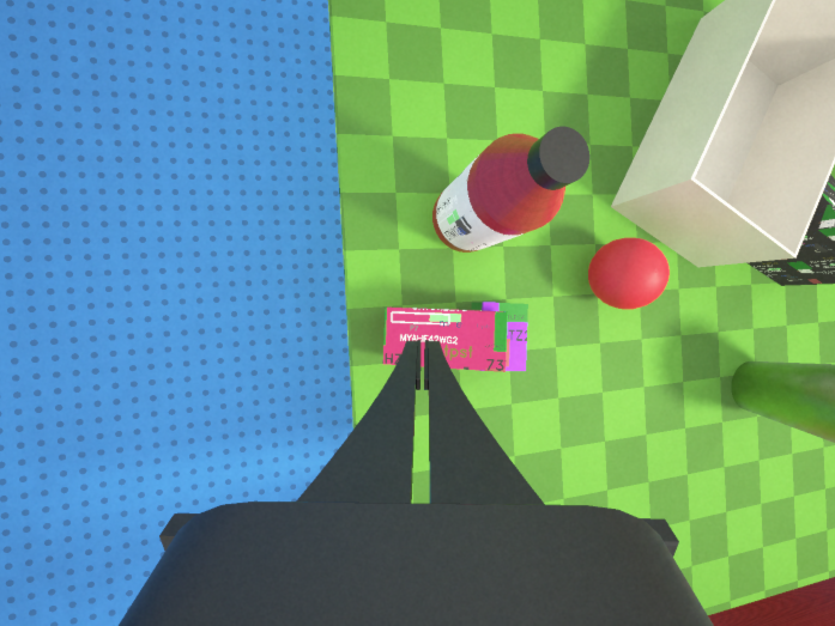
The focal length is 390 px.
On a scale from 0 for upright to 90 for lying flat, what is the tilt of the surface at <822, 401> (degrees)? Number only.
6
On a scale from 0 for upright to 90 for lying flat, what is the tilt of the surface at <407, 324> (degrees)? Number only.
67
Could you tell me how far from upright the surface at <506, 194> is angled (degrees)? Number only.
31
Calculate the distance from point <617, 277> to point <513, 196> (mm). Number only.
160
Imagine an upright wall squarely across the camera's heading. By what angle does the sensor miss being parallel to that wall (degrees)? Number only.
78
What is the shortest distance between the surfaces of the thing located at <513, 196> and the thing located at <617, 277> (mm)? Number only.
90
